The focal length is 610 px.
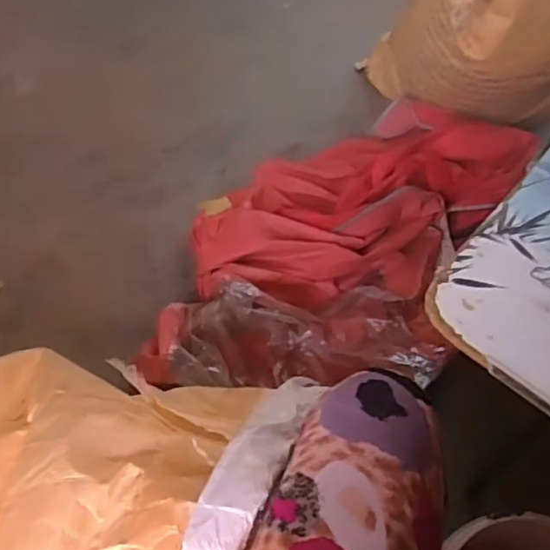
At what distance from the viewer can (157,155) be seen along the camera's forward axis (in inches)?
44.07

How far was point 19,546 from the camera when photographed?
1.683ft

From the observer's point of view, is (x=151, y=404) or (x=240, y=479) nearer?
(x=240, y=479)

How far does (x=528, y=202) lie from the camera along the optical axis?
1.634 ft

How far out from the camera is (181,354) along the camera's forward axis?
2.591 feet

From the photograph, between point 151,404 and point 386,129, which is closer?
point 151,404

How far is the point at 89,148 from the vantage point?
109.8 cm

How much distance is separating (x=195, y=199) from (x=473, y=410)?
0.561 m

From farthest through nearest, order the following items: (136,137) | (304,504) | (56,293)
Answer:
(136,137) > (56,293) > (304,504)

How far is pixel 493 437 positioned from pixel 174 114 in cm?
81.2

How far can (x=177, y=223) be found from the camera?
3.311ft

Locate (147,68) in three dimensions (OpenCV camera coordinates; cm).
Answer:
(-26.4, -41.3, 125.9)

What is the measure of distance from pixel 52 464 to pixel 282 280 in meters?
0.445

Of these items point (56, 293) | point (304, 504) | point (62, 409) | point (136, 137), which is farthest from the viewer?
point (136, 137)

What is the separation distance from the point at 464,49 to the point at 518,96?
0.594 ft

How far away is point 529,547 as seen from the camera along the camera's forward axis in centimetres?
65.3

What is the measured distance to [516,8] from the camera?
92.2cm

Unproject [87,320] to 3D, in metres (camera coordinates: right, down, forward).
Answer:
(-0.304, 0.075, 0.954)

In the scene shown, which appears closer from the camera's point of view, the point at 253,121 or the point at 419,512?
the point at 419,512

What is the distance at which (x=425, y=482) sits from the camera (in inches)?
17.04

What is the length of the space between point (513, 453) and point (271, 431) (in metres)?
0.424

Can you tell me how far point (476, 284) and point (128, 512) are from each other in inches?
13.34

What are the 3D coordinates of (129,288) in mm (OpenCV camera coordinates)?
(-236, 24, 965)
